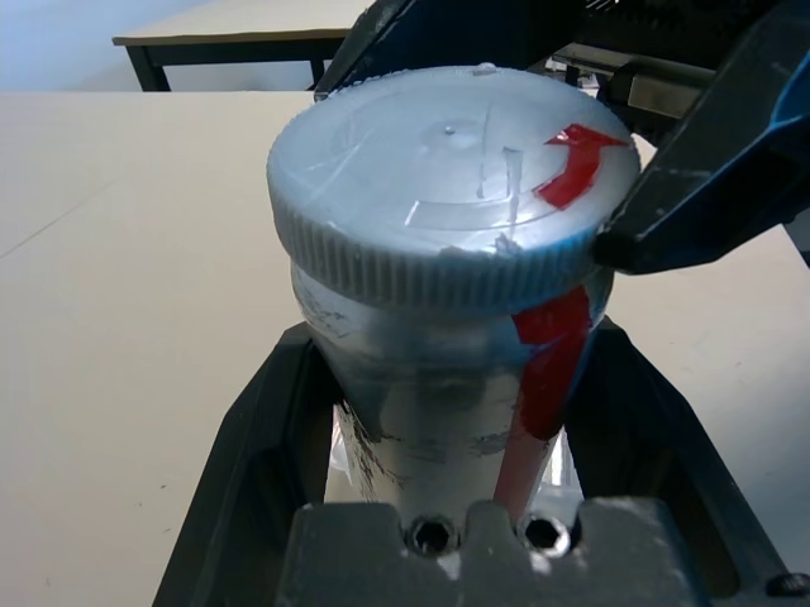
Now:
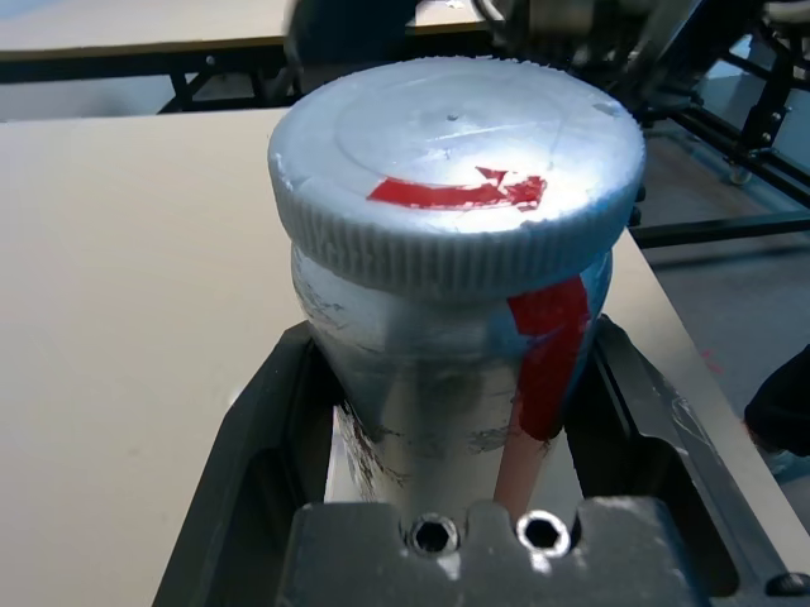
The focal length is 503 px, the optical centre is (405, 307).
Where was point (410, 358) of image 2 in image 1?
on the gripper
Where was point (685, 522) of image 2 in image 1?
on the gripper
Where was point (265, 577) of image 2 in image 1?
on the gripper
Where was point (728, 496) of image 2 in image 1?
on the gripper
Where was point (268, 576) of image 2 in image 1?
on the gripper
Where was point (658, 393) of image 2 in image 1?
on the gripper
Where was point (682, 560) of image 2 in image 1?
on the gripper
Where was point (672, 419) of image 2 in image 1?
on the gripper
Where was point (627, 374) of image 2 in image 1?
on the gripper
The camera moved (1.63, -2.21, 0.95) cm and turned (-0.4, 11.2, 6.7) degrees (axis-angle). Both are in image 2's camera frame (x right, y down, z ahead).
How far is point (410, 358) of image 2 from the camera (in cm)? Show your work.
In image 1: it moves with the camera, so can't triangulate
Estimated depth ≈ 8.2 cm
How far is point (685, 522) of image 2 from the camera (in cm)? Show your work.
In image 1: it moves with the camera, so can't triangulate
Estimated depth ≈ 7.6 cm
